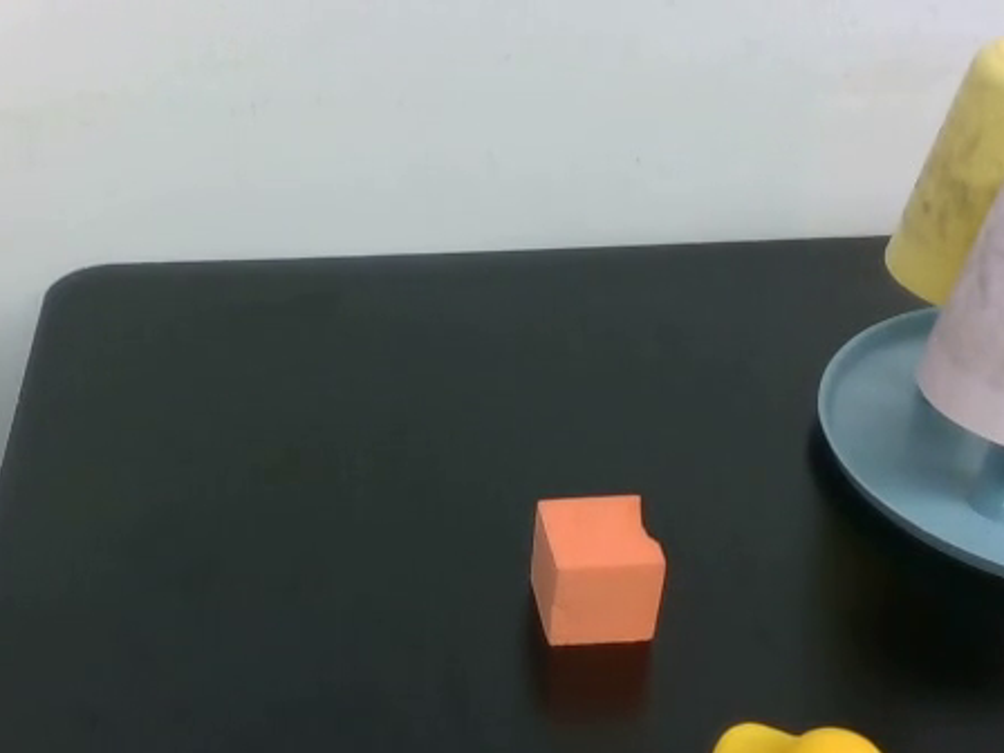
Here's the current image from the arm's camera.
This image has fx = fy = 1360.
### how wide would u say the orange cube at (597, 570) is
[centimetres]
4.5 cm

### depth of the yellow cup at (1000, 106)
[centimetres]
47.0 cm

